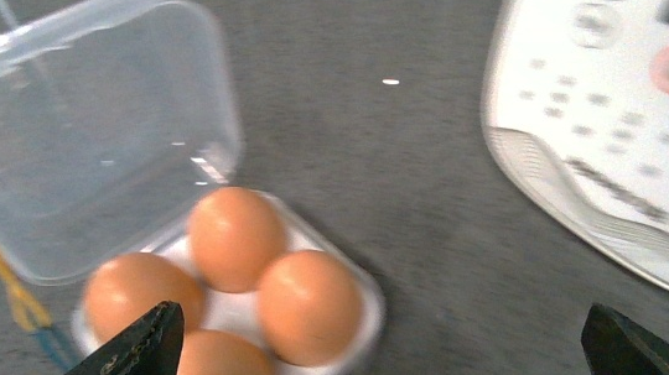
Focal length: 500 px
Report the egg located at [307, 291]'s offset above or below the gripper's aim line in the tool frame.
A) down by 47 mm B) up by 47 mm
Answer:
A
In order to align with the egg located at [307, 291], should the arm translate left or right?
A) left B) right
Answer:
A
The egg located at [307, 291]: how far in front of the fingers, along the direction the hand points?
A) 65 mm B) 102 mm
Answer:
A
